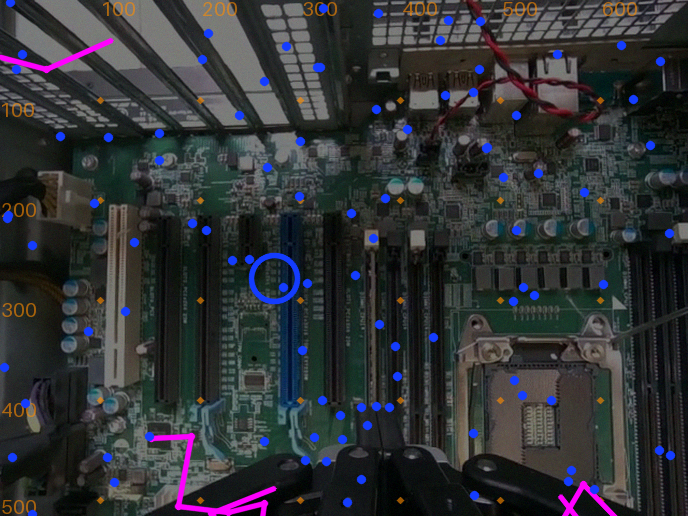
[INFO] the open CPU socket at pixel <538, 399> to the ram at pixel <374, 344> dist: 0.080 meters
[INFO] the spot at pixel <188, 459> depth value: 0.205 meters
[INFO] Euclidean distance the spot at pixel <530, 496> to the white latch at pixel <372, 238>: 0.121 meters
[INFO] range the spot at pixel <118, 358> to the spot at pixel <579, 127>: 0.245 meters
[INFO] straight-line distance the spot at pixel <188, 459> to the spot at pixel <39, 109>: 0.175 meters
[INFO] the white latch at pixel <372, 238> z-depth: 0.187 meters
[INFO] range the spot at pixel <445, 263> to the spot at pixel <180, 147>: 0.146 meters
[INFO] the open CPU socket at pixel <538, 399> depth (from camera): 0.196 meters
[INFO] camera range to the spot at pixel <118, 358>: 0.195 meters
